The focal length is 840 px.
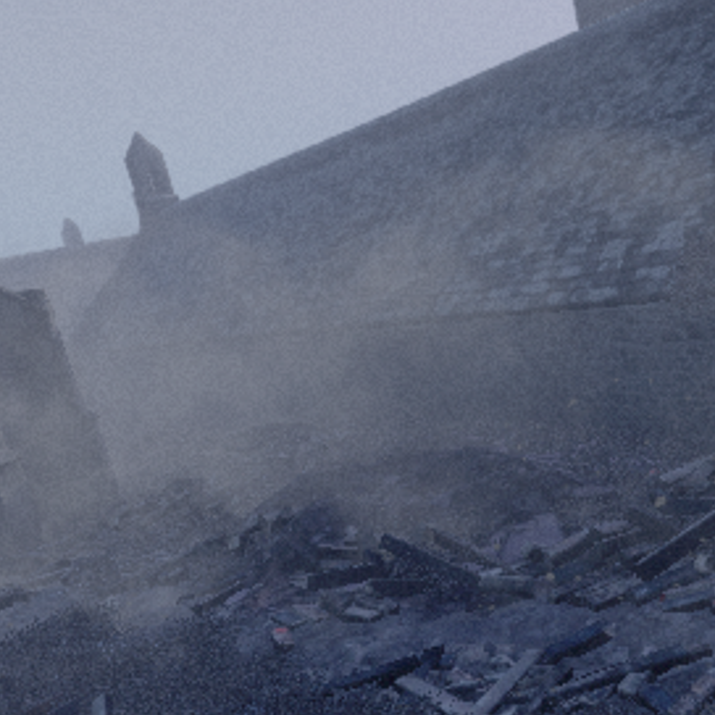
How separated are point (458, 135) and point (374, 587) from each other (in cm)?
1687

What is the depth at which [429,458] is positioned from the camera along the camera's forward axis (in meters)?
15.8

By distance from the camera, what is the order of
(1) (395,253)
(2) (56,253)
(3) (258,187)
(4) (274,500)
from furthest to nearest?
(2) (56,253), (3) (258,187), (1) (395,253), (4) (274,500)

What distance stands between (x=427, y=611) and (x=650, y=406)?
22.4 feet

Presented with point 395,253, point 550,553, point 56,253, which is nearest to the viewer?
point 550,553

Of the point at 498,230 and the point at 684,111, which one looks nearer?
the point at 684,111

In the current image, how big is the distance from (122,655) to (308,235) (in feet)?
66.6

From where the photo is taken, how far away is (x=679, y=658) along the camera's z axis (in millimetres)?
7805

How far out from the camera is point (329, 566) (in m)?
12.6

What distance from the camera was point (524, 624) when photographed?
971 centimetres

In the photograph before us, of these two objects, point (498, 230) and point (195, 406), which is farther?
point (195, 406)

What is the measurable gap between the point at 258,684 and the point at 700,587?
5274mm

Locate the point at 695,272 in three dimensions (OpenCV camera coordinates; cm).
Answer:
(573, -145, 1344)

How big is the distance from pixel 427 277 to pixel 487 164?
3.61 meters

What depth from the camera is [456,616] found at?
10.6m

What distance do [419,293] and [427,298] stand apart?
508 millimetres

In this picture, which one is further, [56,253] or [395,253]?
[56,253]

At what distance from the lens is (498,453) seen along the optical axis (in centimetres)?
1577

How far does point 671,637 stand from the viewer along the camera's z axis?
27.7ft

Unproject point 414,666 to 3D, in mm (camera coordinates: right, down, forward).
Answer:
(680, 3442, 9232)

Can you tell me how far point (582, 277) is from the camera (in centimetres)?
1639

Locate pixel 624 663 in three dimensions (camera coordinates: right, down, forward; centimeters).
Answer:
(269, 308, 793)

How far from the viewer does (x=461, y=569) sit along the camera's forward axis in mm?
11327
